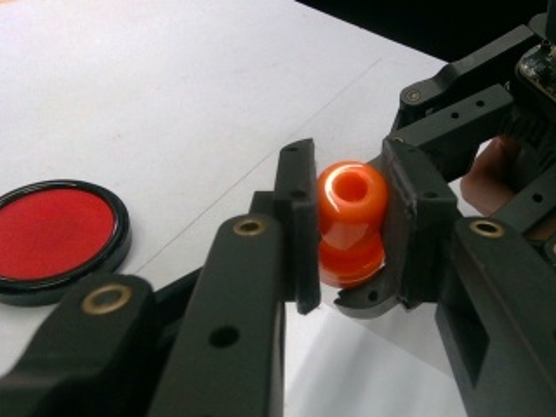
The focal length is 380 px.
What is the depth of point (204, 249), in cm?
20.4
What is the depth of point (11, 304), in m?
0.16
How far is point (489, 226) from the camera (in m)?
0.07
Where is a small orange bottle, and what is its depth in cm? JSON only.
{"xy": [353, 190], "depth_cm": 10.0}
